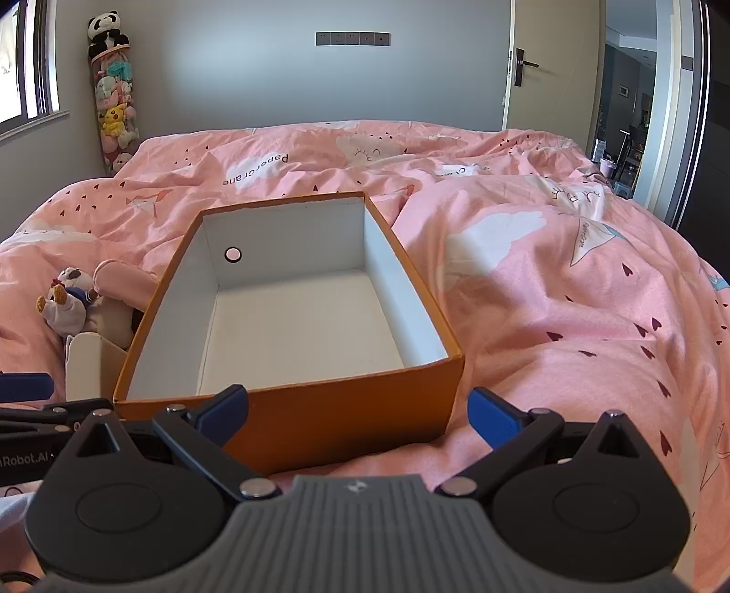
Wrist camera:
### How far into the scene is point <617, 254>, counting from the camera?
around 28.4 cm

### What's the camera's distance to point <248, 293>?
around 44.5 cm

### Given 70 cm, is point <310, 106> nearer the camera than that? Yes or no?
no

